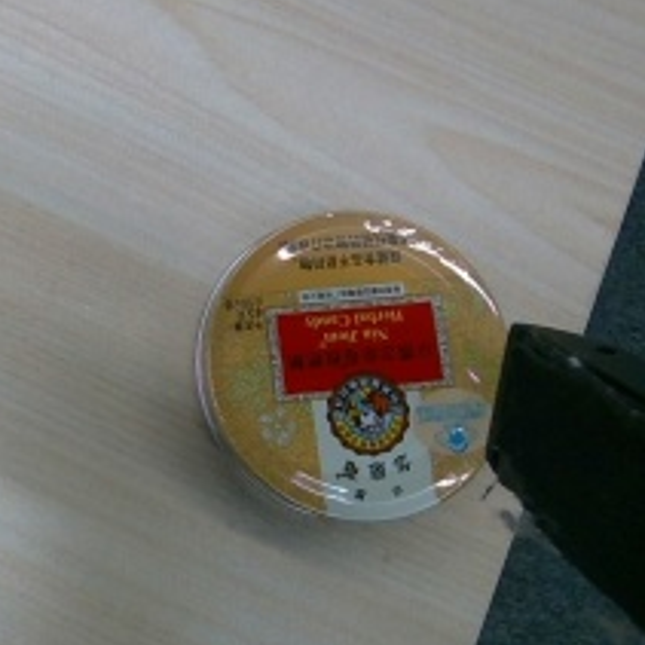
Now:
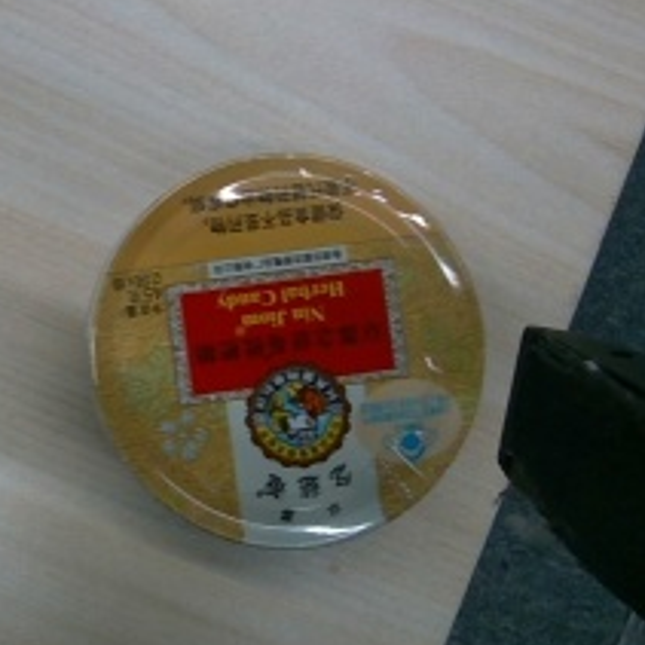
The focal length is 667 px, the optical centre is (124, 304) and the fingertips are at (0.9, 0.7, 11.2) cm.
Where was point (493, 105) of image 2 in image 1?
[508, 185]
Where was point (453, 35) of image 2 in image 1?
[475, 130]
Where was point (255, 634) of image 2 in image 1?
[321, 612]
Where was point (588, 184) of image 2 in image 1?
[584, 249]
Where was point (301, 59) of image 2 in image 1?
[358, 143]
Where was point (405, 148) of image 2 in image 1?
[440, 214]
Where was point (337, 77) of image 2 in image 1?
[386, 158]
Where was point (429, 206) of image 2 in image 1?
[466, 256]
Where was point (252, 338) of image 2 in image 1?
[331, 351]
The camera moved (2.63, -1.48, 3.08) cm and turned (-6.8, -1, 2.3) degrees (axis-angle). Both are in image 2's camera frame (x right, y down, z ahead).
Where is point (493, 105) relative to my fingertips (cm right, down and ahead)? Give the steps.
Match in image 1: (508, 185)
Lens distortion: small
With the camera's turn undone = (508, 185) rotated by (6.8, 1, -2.3) degrees = (529, 83)
Disparity in x = 529 - 493 = 36 px
Pixels from centre = 529 - 124 = 405 px
Depth = (focal length * move right - pixels from centre * move ahead) / disparity = (667 * 2.63 - 405 * 3.08) / 36 = (1754.21 - 1247.4) / 36 = 506.81 / 36 = 14.1 cm
Right of the camera = (x - centre x) * depth / focal length = (493 - 124) * 14.1 / 667 = 7.8 cm
Down from the camera = (y - centre y) * depth / focal length = (105 - 304) * 14.1 / 667 = -4.2 cm
From the fingertips = (right, down, depth) - fingertips = (7.8, -4.2, 14.1) - (0.9, 0.7, 11.2) = (6.9, -4.9, 2.9) cm
Between the fingers? no
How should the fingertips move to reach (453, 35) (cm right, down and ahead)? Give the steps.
Match in image 1: (475, 130)
Lens distortion: small
With the camera's turn undone = (475, 130) rotated by (6.8, 1, -2.3) degrees = (496, 25)
Disparity in x = 496 - 453 = 43 px
Pixels from centre = 496 - 124 = 372 px
Depth = (focal length * move right - pixels from centre * move ahead) / disparity = (667 * 2.63 - 372 * 3.08) / 43 = (1754.21 - 1145.76) / 43 = 608.45 / 43 = 14.2 cm
Right of the camera = (x - centre x) * depth / focal length = (453 - 124) * 14.2 / 667 = 7.0 cm
Down from the camera = (y - centre y) * depth / focal length = (35 - 304) * 14.2 / 667 = -5.7 cm
From the fingertips = (right, down, depth) - fingertips = (7.0, -5.7, 14.2) - (0.9, 0.7, 11.2) = (6.1, -6.4, 3.0) cm
Between the fingers? no
